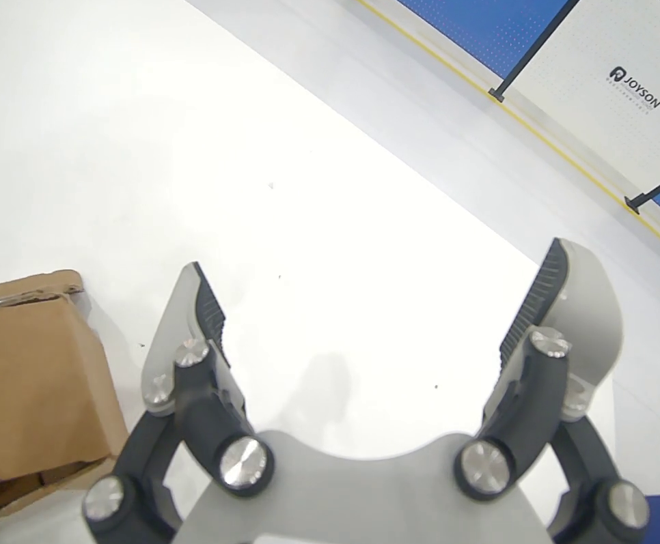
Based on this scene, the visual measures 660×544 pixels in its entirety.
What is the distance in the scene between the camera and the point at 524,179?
200.1cm

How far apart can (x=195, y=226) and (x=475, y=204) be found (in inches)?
66.45

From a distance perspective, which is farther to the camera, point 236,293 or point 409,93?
point 409,93

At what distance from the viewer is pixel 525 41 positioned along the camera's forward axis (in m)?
2.14

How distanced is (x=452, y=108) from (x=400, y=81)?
41.9cm

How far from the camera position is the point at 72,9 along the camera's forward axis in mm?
360

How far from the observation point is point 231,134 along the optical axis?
14.17 inches

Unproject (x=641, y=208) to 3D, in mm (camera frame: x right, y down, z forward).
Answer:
(2670, -526, 2431)

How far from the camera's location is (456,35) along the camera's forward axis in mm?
2361

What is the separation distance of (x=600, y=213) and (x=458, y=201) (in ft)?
4.80

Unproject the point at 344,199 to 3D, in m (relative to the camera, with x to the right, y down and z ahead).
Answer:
(0.023, -0.085, 0.376)

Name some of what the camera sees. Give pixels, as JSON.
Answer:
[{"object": "carton", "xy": [29, 375]}]

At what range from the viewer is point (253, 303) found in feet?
0.92

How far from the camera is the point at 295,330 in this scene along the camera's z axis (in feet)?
0.92

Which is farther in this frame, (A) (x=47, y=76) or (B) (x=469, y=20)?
(B) (x=469, y=20)

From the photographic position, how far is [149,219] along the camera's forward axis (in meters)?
0.28

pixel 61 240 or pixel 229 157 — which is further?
pixel 229 157

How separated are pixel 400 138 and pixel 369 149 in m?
1.42
